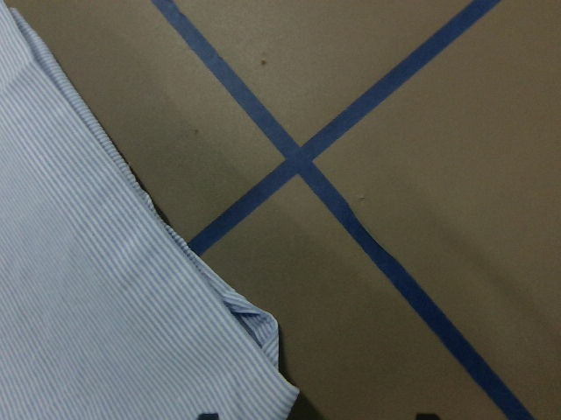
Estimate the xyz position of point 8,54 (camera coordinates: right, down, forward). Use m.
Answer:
(-0.160, -0.091, 0.237)

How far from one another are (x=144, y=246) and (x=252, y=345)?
77mm

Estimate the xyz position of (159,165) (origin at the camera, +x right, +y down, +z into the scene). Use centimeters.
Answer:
(-7.0, -2.5, 23.2)

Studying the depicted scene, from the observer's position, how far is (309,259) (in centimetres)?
21.2

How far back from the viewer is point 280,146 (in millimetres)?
223

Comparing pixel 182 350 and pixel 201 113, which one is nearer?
pixel 182 350

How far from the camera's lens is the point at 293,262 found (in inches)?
8.40

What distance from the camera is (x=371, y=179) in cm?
21.3

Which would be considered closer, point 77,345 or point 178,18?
point 77,345

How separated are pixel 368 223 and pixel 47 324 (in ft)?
0.60

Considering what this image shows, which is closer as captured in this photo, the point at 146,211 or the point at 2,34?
the point at 146,211

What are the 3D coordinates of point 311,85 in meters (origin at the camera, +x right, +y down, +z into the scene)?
(0.017, -0.069, 0.225)

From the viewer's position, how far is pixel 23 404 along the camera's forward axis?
0.717ft

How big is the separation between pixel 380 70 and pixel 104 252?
0.18 m

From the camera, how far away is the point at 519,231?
200 millimetres

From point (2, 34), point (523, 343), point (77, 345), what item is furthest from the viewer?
point (2, 34)

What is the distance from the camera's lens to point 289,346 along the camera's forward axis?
20.7 centimetres

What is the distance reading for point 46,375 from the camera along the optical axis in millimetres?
218

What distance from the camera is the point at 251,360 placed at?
0.20 meters

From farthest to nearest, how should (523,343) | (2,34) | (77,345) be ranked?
(2,34) → (77,345) → (523,343)

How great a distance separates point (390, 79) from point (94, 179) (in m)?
0.17

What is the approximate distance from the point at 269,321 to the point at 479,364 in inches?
4.06
